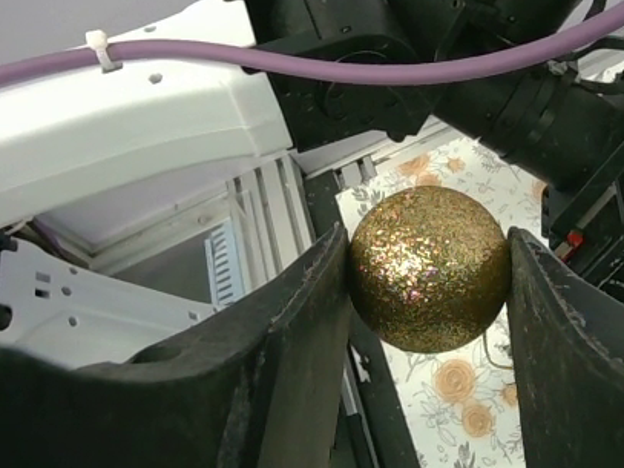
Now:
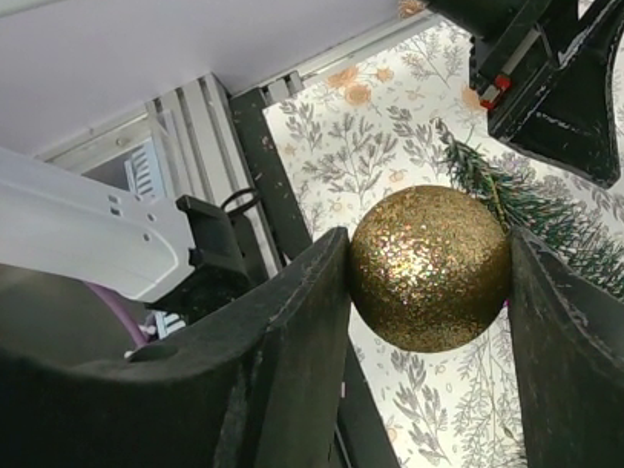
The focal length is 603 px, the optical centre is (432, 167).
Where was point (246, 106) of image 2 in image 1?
[319, 189]
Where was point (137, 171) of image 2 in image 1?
[215, 250]
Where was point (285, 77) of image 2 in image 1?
[359, 160]
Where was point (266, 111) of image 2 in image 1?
[338, 196]
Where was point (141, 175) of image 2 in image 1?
[219, 255]
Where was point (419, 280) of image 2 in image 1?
moved
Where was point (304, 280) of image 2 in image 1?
on the gripper
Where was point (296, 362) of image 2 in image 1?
on the gripper
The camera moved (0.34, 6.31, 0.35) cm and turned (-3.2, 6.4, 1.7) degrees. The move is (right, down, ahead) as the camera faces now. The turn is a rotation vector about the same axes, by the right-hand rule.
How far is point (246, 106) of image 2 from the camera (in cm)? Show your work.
Match in image 1: (319, 189)
Lens distortion: small
Corrected for the turn = (319, 189) rotated by (3.2, -6.4, -1.7) degrees = (248, 160)
Shift in y = 160 − 106 = 54 px
Pixels from centre = 160 − 167 = -7 px
Depth = (focal length × move down − pixels from centre × move ahead) ÷ shift = (603 × 6.31 − (-7) × 0.35) ÷ 54 = (3804.93 − (-2.45)) ÷ 54 = 3807.38 ÷ 54 = 70.5 cm
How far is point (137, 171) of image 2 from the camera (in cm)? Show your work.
Match in image 1: (215, 250)
Lens distortion: small
Corrected for the turn = (215, 250) rotated by (3.2, -6.4, -1.7) degrees = (139, 227)
Shift in y = 227 − 171 = 56 px
Pixels from centre = 227 − 167 = 60 px
Depth = (focal length × move down − pixels from centre × move ahead) ÷ shift = (603 × 6.31 − 60 × 0.35) ÷ 56 = (3804.93 − 21) ÷ 56 = 3783.93 ÷ 56 = 67.6 cm
